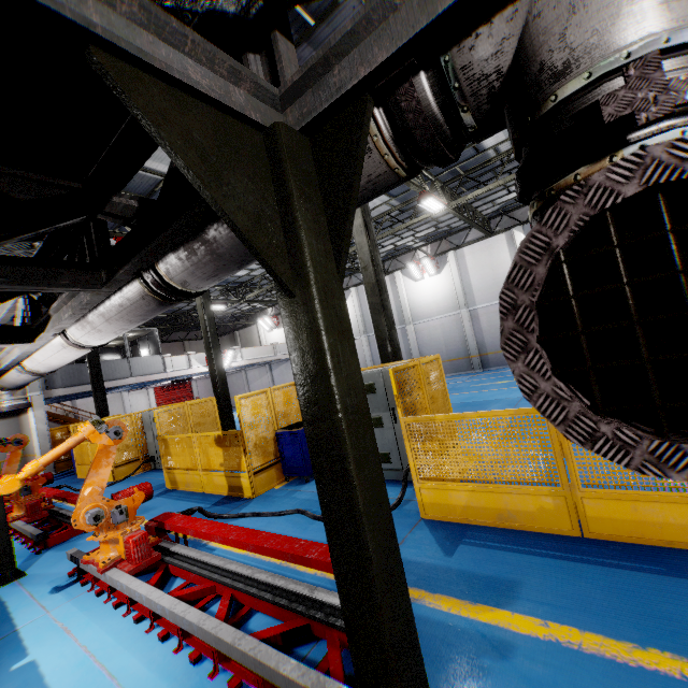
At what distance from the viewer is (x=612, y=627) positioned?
273cm

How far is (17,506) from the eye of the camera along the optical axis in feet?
27.9

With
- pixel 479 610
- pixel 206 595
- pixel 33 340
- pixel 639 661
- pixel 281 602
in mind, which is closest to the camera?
pixel 639 661

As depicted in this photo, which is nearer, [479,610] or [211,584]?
[479,610]

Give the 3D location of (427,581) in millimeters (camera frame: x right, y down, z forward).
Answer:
(901, 2562, 3719)

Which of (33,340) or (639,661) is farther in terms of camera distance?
(33,340)

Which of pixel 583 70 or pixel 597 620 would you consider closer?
pixel 583 70

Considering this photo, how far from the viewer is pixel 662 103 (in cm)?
75

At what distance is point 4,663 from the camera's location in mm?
3840

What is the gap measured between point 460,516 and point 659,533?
6.82 feet

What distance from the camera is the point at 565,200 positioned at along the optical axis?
2.19 feet

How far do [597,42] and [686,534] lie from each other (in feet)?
15.0

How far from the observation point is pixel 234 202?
1090 millimetres

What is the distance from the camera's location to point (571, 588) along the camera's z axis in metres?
3.21

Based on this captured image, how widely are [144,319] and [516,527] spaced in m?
4.81

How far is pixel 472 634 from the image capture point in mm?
2938

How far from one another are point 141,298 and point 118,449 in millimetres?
12724

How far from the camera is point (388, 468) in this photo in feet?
22.4

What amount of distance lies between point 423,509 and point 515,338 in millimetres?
5014

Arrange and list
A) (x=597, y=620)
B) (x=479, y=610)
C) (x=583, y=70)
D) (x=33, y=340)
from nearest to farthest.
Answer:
1. (x=583, y=70)
2. (x=597, y=620)
3. (x=479, y=610)
4. (x=33, y=340)

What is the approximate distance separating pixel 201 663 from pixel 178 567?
5.32 feet

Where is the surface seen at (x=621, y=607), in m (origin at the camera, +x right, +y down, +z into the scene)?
(2.33, 2.22, 2.89)

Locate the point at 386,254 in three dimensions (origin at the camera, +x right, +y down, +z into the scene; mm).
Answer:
(2984, -6307, 24172)
